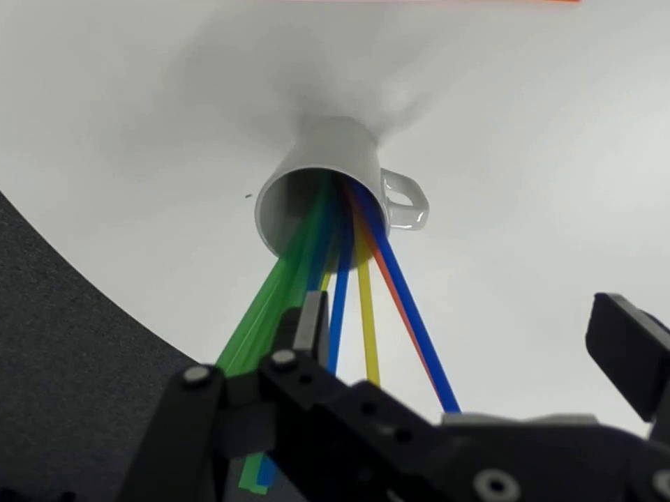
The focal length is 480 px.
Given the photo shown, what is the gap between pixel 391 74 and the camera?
35.2cm

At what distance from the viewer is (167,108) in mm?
390

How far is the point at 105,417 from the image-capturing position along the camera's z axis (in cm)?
211.3

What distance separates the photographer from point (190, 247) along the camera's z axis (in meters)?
0.478

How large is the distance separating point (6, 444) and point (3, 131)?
8.279 feet

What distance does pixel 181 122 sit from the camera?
39.5 centimetres

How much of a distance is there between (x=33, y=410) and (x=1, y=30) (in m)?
2.227

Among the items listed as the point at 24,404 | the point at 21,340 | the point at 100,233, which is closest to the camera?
the point at 100,233

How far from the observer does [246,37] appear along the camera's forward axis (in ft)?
1.144

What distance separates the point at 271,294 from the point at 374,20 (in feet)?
0.661

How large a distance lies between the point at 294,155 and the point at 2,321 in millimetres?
1878

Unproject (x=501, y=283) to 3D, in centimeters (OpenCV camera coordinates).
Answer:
(16.5, 3.2, 46.5)

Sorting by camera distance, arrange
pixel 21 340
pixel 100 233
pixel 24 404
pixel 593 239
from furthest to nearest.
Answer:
pixel 24 404, pixel 21 340, pixel 100 233, pixel 593 239

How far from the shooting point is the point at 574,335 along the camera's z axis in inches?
19.59

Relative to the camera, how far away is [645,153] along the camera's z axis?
0.367 meters

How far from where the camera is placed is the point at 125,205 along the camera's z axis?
17.87 inches

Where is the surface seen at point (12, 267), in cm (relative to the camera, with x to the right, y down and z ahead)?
(-103.2, 5.2, 159.6)

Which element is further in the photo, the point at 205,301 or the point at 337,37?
the point at 205,301

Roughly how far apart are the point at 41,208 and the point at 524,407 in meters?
0.574

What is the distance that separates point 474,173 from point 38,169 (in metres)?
0.382

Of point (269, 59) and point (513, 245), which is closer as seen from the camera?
point (269, 59)

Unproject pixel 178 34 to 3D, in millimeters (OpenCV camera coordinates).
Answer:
(-113, -157, 353)

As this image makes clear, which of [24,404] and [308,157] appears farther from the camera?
[24,404]
